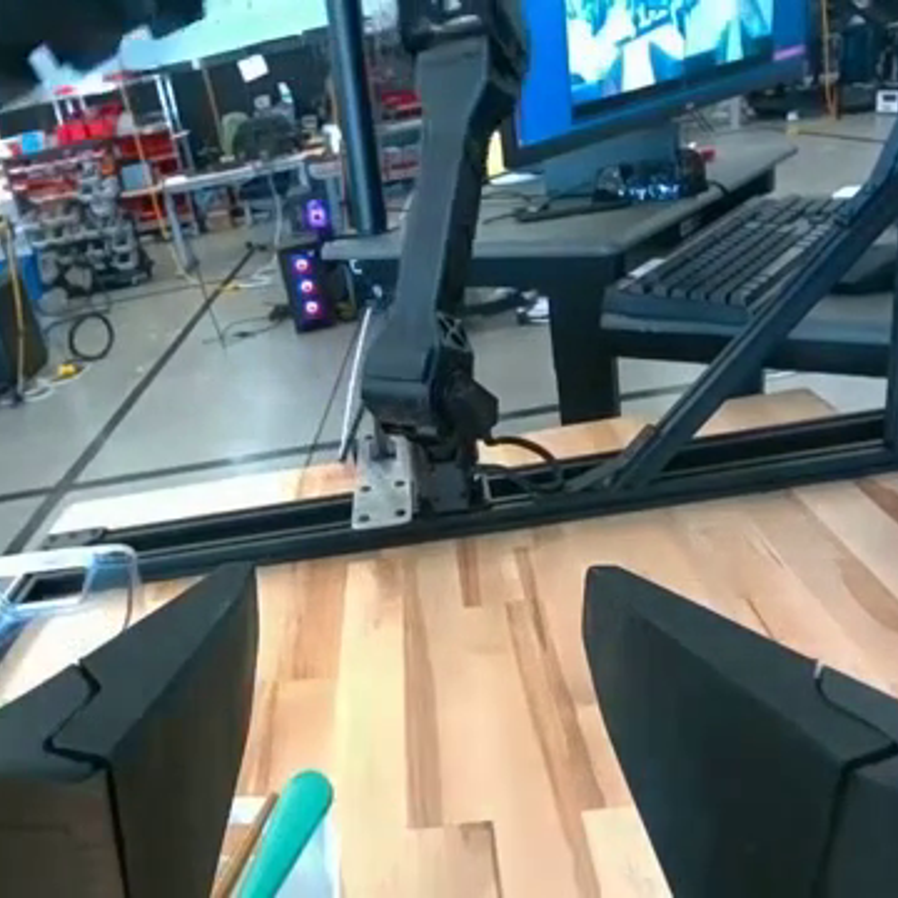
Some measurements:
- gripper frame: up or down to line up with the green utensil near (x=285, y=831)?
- Down
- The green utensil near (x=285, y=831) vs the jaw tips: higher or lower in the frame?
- Lower
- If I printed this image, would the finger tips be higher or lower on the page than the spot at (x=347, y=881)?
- Higher
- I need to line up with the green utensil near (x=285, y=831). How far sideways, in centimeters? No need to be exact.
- Left by 4 centimeters
